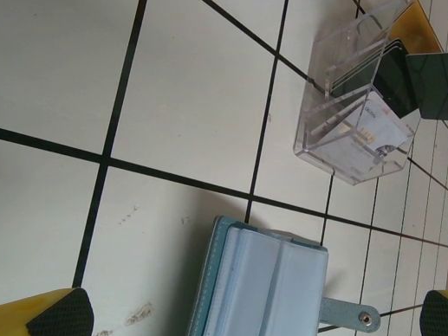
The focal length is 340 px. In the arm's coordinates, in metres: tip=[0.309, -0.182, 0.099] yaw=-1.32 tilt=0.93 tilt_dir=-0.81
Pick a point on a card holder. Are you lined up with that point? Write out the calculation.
Card holder: at (262, 309)
Where the gripper would land if it went straight down: (102, 249)
Offset right in the picture ≈ 0.094 m
Offset up in the picture ≈ -0.054 m
Picture right, in the arm's axes = (cos(yaw), sin(yaw)) = (cos(-1.32), sin(-1.32)) = (0.248, -0.969)
Picture up, in the arm's axes = (-sin(yaw), cos(yaw)) = (0.969, 0.248)
Move = offset right · picture right + offset up · picture up = 0.094 · (0.248, -0.969) + (-0.054) · (0.969, 0.248) = (-0.029, -0.104) m
Goal = tip + move = (0.309, -0.182) + (-0.029, -0.104) = (0.280, -0.286) m
Distance to move = √((-0.029)² + (-0.104)²) = 0.108 m
Lined up (within 0.02 m)? 0.108 ≥ 0.02, so no
